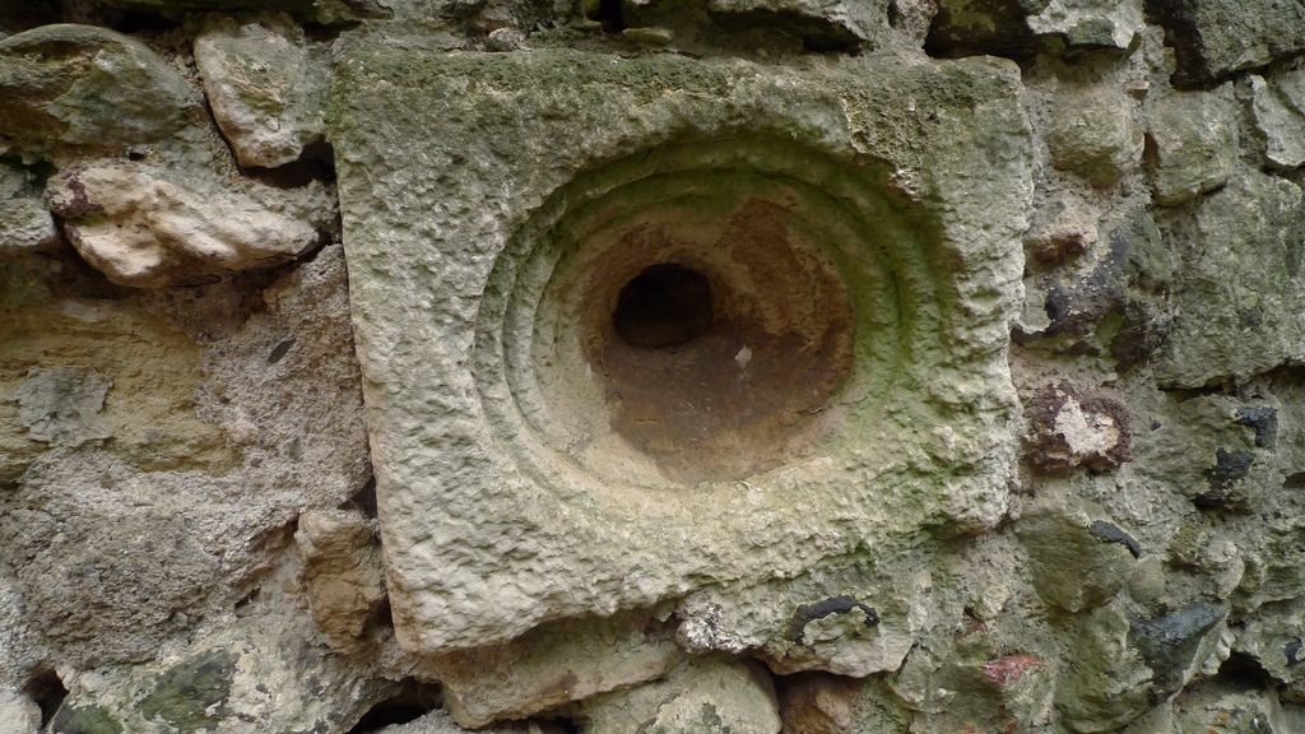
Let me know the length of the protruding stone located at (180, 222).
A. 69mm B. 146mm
B.
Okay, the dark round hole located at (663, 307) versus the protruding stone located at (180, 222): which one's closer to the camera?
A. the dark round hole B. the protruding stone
B.
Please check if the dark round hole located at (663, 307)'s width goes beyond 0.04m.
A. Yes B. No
A.
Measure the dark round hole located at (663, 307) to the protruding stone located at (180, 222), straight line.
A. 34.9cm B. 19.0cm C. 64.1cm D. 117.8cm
A.
